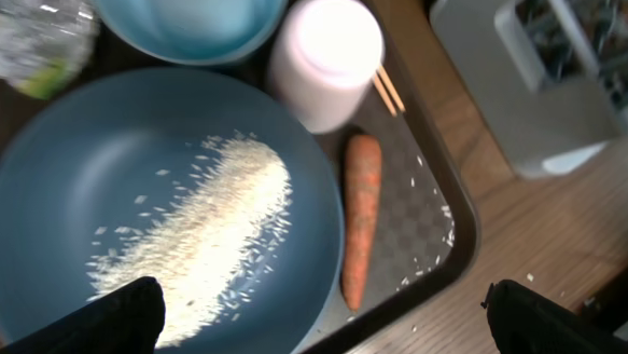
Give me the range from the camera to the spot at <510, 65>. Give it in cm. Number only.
24.7
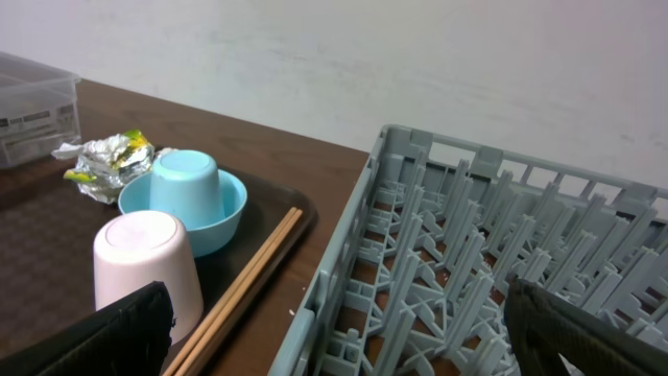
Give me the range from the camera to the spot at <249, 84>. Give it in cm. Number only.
63.6
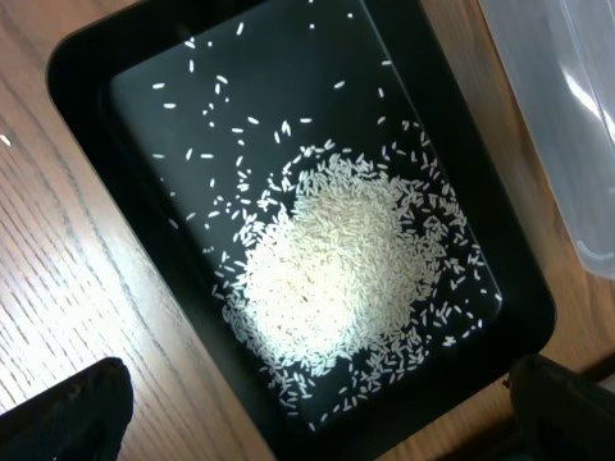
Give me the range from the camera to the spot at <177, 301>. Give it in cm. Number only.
22.7
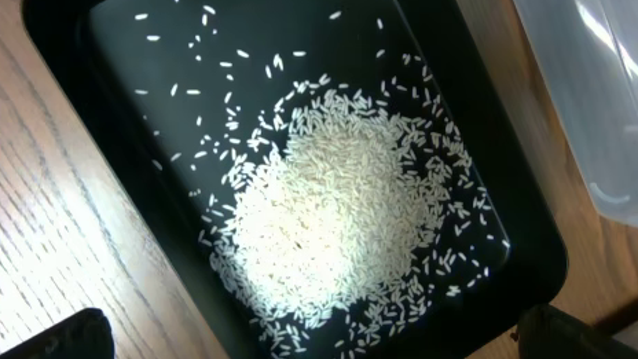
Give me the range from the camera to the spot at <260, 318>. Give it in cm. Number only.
25.9
